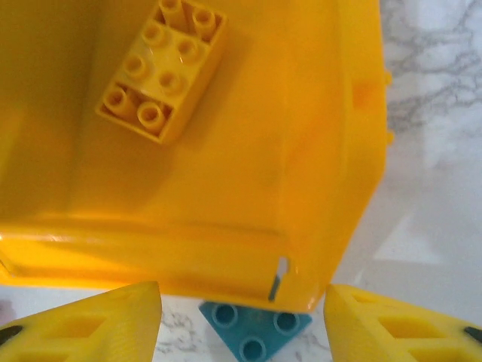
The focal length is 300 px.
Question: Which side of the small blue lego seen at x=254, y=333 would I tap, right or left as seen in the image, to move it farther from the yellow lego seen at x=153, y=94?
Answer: left

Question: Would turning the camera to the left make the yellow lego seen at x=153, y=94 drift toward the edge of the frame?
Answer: no

